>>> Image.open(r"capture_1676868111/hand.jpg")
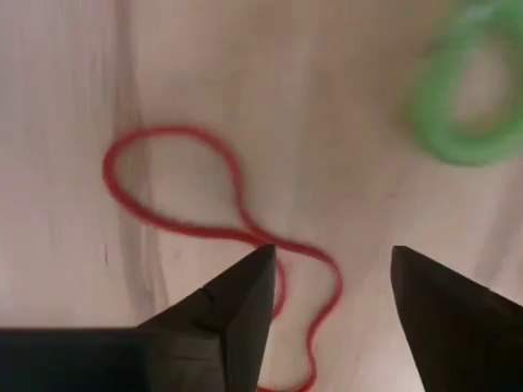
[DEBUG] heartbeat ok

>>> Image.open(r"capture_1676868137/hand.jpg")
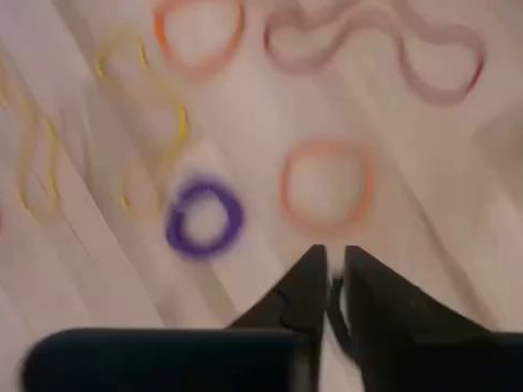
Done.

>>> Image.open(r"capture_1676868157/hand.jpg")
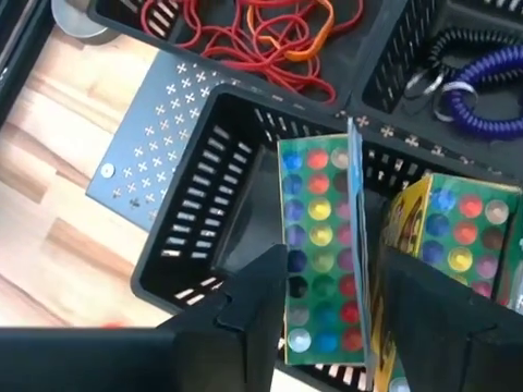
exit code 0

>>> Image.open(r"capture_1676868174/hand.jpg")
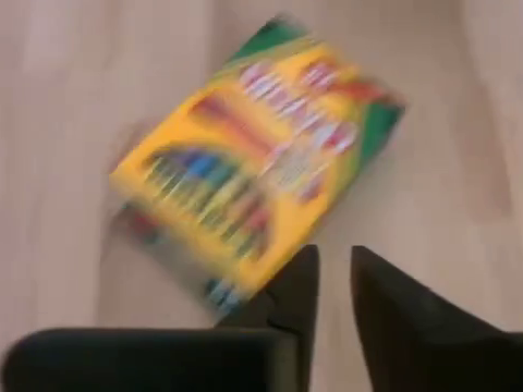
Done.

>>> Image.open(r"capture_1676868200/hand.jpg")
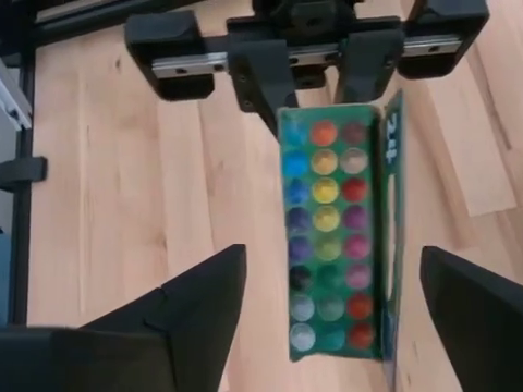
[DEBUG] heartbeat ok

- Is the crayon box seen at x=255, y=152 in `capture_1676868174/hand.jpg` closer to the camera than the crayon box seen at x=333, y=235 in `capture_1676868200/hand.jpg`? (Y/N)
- N
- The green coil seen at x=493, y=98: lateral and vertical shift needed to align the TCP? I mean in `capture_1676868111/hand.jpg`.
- Right 4.7cm, then up 4.7cm
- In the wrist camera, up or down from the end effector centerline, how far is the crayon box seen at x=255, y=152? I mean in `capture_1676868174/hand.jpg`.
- Up 2.4cm
